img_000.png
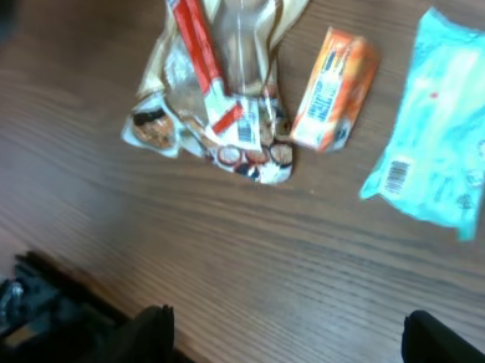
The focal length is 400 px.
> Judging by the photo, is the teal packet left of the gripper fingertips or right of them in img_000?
right
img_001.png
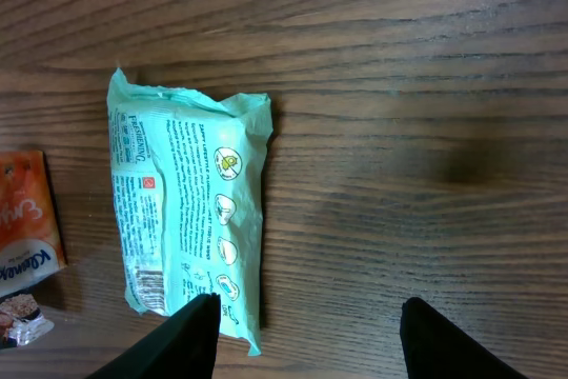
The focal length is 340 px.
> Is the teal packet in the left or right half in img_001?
left
